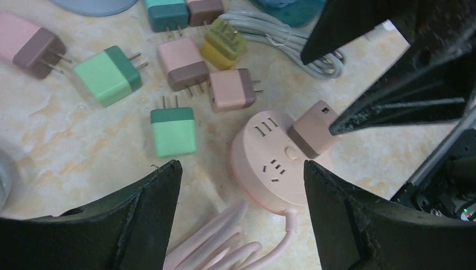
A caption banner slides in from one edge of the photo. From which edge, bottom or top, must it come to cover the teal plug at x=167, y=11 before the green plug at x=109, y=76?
Top

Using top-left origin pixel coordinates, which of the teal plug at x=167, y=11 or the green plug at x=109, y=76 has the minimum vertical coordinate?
The teal plug

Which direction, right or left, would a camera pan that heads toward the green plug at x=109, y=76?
Left

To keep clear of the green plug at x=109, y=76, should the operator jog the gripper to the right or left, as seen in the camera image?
Right

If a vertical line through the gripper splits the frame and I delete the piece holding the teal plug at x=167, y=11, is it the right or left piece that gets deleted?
Left

